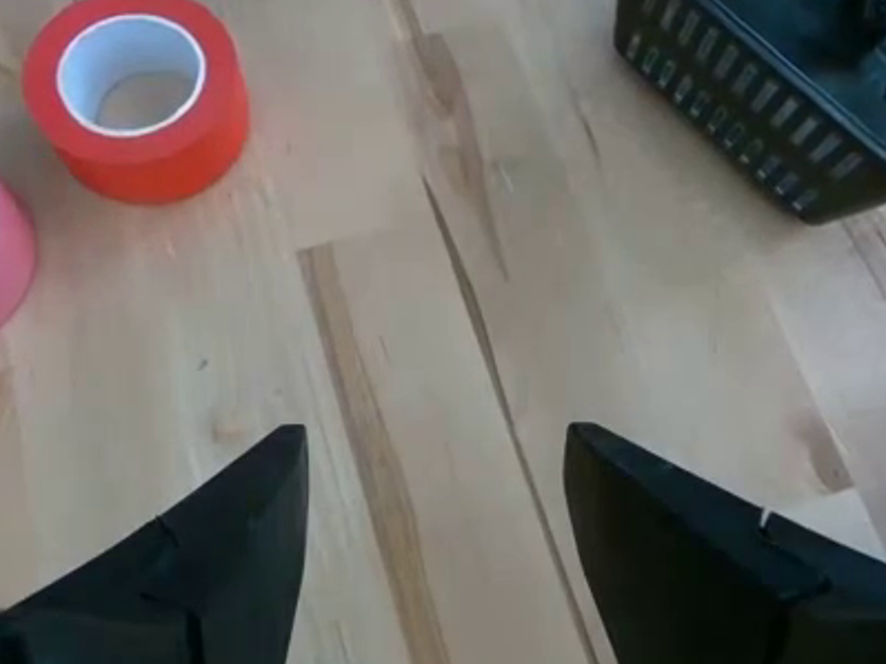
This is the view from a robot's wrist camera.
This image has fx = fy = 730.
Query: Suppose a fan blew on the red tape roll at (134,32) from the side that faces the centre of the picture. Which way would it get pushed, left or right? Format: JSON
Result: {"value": "left"}
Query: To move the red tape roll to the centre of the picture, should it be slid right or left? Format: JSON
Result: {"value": "right"}
